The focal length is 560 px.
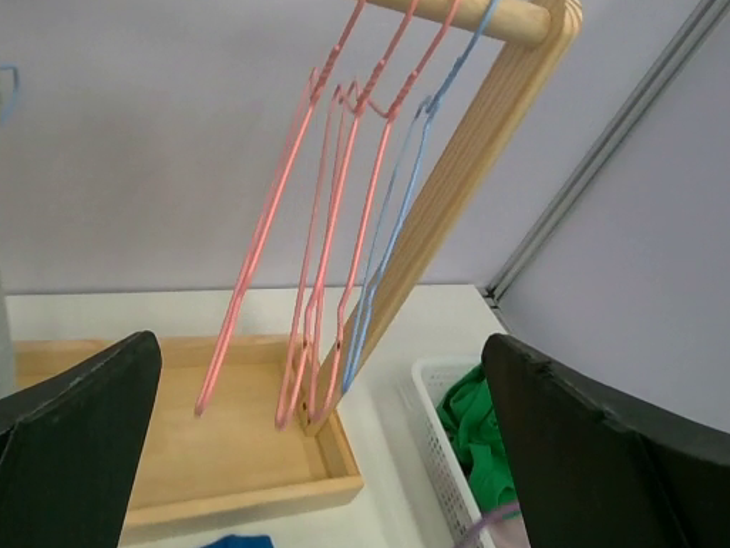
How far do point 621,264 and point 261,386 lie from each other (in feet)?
2.12

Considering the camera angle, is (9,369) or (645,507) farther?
(9,369)

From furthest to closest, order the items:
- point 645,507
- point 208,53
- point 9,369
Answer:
1. point 208,53
2. point 9,369
3. point 645,507

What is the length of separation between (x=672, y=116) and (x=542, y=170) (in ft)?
0.68

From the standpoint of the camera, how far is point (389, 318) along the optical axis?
58.8cm

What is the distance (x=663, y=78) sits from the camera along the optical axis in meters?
0.89

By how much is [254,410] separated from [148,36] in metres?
0.47

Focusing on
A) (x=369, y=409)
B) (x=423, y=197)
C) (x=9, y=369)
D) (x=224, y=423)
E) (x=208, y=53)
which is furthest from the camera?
(x=369, y=409)

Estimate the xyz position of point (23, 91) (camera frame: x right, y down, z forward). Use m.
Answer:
(-0.345, -0.184, 0.537)

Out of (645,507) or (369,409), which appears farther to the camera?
(369,409)

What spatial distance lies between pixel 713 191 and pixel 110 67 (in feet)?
2.75

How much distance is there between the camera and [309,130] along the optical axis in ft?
2.35

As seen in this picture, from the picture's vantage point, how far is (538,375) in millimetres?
119

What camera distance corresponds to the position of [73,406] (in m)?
0.10

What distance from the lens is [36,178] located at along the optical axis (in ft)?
2.00

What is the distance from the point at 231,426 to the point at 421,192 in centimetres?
39.4

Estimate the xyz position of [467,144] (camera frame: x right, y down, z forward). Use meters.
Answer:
(0.085, -0.109, 0.472)

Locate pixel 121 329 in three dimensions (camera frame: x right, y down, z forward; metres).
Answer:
(-0.336, 0.077, 0.746)

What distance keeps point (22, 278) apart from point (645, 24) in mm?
942

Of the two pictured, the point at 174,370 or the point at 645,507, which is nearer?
the point at 645,507

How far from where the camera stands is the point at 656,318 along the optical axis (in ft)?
3.04

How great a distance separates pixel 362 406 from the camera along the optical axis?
0.82 metres

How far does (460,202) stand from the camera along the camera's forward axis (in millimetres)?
488
